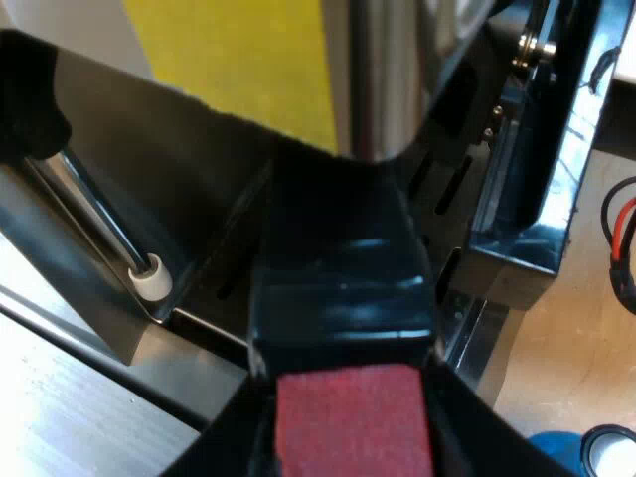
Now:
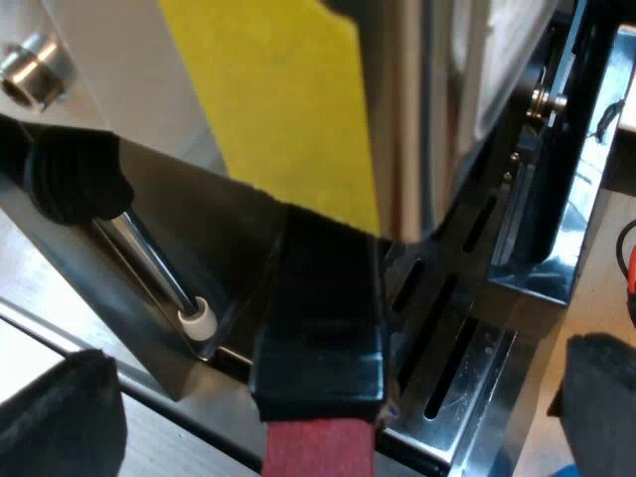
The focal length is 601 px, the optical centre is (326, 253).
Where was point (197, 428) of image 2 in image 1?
[150, 394]
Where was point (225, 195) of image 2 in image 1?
[181, 144]
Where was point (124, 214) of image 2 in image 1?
[61, 154]
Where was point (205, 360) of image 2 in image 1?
[159, 322]
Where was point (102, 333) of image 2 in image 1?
[50, 293]
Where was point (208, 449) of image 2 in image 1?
[161, 416]
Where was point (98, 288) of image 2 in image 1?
[36, 240]
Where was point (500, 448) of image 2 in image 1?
hidden
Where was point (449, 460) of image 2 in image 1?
hidden
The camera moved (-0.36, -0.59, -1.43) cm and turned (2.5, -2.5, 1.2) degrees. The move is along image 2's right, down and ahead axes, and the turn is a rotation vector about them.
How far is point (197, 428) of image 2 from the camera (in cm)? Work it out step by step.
In image 1: (150, 394)
Lens distortion: small
With the camera's turn undone = (150, 394) rotated by (-2.5, 2.5, -1.2) degrees = (180, 424)
Disparity in x = 180 - 197 = -17 px
Pixels from centre = 180 - 326 = -146 px
Depth = (focal length * move right - pixels from centre * move ahead) / disparity = (601 * (-0.36) - (-146) * (-1.43)) / (-17) = (-216.36 - 208.78) / (-17) = -425.14 / (-17) = 25.0 cm
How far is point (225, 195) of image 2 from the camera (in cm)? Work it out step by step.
In image 1: (181, 144)
Lens distortion: small
With the camera's turn undone = (181, 144) rotated by (-2.5, 2.5, -1.2) degrees = (207, 175)
Disparity in y = 175 - 195 = -20 px
Pixels from centre = 175 - 253 = -78 px
Depth = (focal length * move down - pixels from centre * move ahead) / disparity = (601 * (-0.59) - (-78) * (-1.43)) / (-20) = (-354.59 - 111.54) / (-20) = -466.13 / (-20) = 23.3 cm
